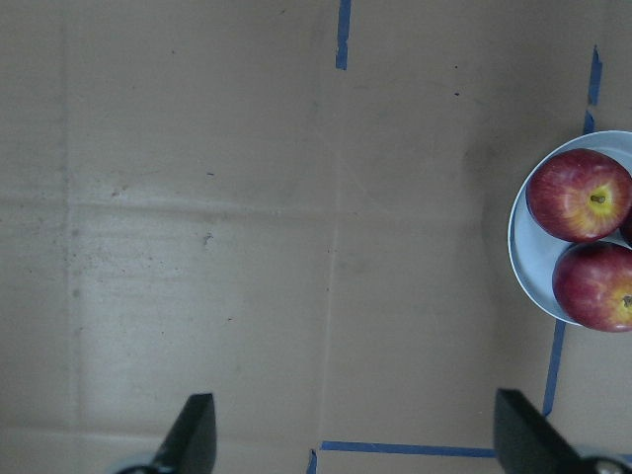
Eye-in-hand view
Tell me whether the jaws would still fall short of the apple @ (580,192) once pushed 160 millimeters along their axis.
Yep

left/right + up/down from the tool axis to the apple @ (580,192)
In millimetres, please. Use signs: + is right and up.
(+199, +75)

Is the plate @ (536,251) right of the gripper or left of it?
right

gripper cam: up or down to line up with the plate @ (536,251)?
up

how far forward along the approach axis is the plate @ (536,251) relative to the finger tips
In millimetres, please.
284

